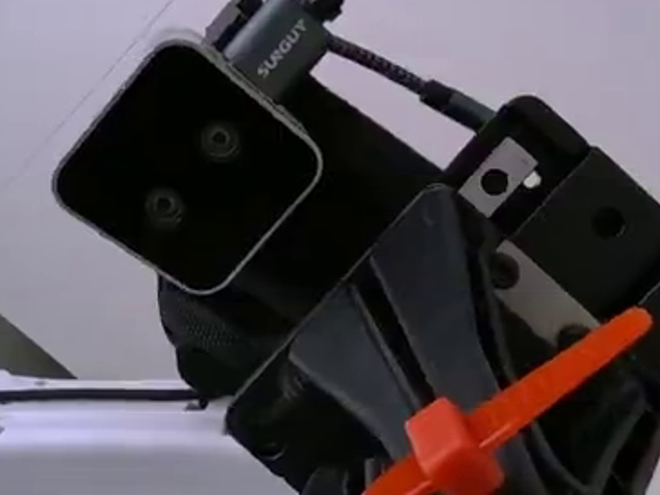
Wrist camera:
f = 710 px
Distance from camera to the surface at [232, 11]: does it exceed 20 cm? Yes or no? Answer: No.
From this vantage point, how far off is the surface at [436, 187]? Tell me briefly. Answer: I'd say 13.9 cm.
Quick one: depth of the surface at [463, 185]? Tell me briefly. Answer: About 15.8 cm.
